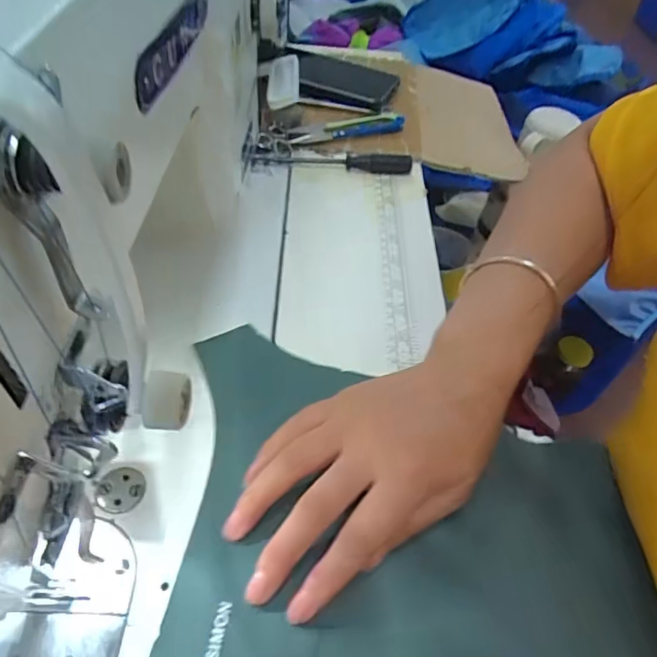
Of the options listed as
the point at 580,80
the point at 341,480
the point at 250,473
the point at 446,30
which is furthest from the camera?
the point at 446,30

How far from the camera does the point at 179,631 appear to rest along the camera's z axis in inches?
9.41

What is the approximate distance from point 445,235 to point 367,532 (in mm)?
553

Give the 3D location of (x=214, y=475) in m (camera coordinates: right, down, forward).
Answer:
(-0.062, 0.080, 0.284)

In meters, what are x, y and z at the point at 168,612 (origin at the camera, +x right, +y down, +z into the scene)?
(-0.075, 0.133, 0.243)

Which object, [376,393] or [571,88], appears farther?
[571,88]

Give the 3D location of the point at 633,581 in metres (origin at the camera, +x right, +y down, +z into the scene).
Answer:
(0.166, 0.138, 0.282)

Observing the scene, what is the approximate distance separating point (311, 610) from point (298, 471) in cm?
6.2

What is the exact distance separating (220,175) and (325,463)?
9.61 inches

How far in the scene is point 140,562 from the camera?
0.26m

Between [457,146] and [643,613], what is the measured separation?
17.84 inches

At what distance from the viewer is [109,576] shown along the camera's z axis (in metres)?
0.25

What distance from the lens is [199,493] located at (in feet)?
0.91

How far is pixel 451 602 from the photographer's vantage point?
26.0 cm

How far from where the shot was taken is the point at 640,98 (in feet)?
1.06

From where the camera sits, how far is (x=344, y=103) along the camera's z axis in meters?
0.53

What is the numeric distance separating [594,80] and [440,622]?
0.92m

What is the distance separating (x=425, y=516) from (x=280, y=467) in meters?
0.08

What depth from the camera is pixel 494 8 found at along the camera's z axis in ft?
3.12

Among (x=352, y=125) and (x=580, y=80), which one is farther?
(x=580, y=80)

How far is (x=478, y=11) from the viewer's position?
3.187 ft

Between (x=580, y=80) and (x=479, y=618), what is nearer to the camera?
(x=479, y=618)

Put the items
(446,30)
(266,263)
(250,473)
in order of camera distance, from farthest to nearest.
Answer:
(446,30)
(266,263)
(250,473)
